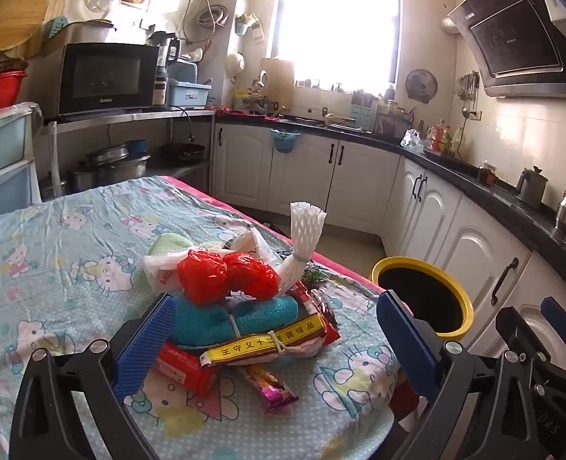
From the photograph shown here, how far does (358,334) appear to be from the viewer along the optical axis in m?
0.288

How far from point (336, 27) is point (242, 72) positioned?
3.159ft

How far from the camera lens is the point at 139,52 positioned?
60.3cm

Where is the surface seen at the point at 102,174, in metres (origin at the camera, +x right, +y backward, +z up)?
(-0.815, -0.866, 0.253)

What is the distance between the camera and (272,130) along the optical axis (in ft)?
4.561

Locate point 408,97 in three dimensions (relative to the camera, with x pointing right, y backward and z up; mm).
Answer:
(1076, -1647, 1111)

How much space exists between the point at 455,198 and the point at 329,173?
0.926m

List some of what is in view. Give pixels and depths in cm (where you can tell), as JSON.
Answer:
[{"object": "table", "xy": [35, 263]}, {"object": "yellow-labelled seasoning packet", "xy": [268, 340], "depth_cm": 22.1}, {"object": "red packet", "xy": [186, 367], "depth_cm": 18.3}, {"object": "pink snack wrapper", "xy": [273, 390], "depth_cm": 18.5}, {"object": "crumpled red plastic bag", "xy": [225, 275], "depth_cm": 24.3}, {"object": "bin", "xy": [427, 299], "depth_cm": 54.8}]

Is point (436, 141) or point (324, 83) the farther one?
point (324, 83)

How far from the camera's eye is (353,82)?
1764 millimetres

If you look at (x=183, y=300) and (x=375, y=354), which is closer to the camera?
(x=183, y=300)

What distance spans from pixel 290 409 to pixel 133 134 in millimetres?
1595

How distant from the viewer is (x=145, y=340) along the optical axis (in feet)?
0.238

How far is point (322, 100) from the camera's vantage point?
6.005 ft

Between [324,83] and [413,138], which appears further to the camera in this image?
[324,83]

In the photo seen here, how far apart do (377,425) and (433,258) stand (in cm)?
78.8

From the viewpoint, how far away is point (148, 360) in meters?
0.073

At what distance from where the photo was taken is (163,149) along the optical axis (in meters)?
1.377
